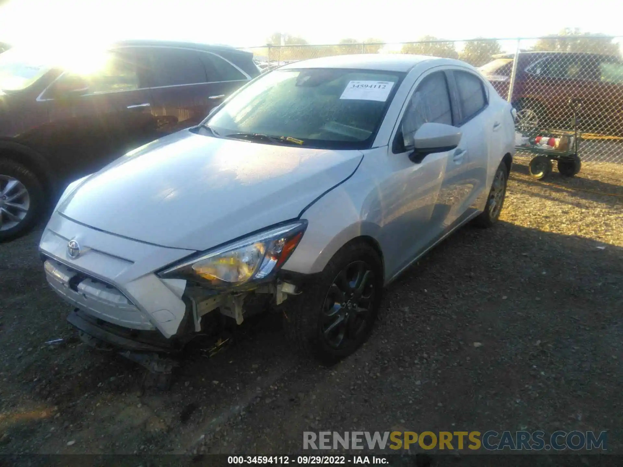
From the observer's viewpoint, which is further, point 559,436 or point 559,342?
point 559,342

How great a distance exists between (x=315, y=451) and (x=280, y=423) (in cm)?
24

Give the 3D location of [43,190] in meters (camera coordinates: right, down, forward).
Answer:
(-2.68, -0.43, 4.72)

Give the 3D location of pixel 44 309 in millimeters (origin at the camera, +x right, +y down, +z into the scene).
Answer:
(-1911, 543, 3389)

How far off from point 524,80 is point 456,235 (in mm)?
7280

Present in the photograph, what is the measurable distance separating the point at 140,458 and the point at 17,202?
11.2 ft

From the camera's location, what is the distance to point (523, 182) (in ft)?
22.4

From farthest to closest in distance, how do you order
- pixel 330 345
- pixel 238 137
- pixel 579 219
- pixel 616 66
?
pixel 616 66, pixel 579 219, pixel 238 137, pixel 330 345

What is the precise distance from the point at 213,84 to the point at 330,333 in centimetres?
412

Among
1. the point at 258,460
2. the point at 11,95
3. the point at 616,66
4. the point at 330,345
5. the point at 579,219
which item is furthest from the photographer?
the point at 616,66

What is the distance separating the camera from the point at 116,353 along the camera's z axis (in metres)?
2.56

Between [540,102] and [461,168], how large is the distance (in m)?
8.12

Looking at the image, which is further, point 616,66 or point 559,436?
point 616,66

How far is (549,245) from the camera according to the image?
4.55 metres

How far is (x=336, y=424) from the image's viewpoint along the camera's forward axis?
240 cm

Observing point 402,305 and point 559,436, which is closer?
point 559,436

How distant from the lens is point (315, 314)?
95.0 inches

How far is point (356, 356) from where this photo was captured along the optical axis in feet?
9.46

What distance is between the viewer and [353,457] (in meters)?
2.24

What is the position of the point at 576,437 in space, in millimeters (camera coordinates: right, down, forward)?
(1302, 1005, 2322)

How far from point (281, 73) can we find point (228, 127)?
0.76 metres

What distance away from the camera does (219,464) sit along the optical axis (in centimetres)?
218

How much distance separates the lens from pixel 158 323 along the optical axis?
2.11m
